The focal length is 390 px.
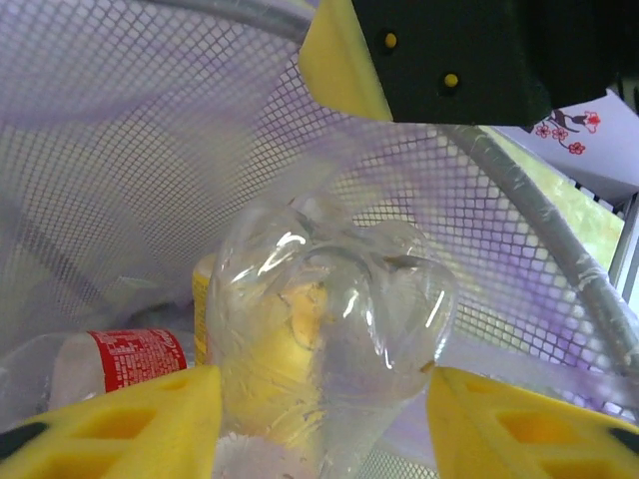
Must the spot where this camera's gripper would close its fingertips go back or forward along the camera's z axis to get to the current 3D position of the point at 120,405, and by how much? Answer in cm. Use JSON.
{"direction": "back", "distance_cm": 2.5}

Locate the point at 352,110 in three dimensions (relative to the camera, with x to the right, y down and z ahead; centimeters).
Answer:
(0.9, -3.5, 10.8)

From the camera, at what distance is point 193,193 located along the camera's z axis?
0.180 metres

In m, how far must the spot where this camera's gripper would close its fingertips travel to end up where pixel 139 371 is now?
0.130

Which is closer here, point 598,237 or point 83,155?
point 83,155

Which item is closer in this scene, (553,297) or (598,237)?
(553,297)

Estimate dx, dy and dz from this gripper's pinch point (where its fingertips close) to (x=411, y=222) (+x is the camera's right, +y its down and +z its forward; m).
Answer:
(0.032, -0.036, 0.045)

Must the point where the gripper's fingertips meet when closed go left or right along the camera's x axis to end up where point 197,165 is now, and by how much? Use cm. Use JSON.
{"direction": "left", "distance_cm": 5.3}

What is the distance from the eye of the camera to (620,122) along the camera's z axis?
0.499 m

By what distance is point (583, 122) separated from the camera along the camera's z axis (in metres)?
0.523

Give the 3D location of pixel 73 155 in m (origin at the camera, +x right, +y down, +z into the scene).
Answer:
(-0.098, -0.034, 0.155)

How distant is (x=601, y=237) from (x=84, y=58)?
1.847ft

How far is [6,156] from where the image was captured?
5.71 inches

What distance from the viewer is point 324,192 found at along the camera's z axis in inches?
6.08

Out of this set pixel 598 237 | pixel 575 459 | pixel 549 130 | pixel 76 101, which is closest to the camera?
pixel 575 459

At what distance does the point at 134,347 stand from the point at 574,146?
1.994 feet

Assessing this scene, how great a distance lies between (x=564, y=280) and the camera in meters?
0.110

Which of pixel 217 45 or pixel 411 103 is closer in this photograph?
pixel 411 103

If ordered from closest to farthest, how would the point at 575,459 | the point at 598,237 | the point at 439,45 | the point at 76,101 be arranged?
1. the point at 575,459
2. the point at 439,45
3. the point at 76,101
4. the point at 598,237

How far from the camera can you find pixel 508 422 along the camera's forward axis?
2.75 inches

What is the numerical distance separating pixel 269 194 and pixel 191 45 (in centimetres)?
6.5

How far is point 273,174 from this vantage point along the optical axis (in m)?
0.163

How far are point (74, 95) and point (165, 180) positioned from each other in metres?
0.049

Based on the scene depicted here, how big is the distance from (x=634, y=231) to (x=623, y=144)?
0.381 ft

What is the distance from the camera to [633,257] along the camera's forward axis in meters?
0.482

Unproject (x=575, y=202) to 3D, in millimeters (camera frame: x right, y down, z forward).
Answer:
(331, -48, 502)

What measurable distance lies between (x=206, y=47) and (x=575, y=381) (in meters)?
0.153
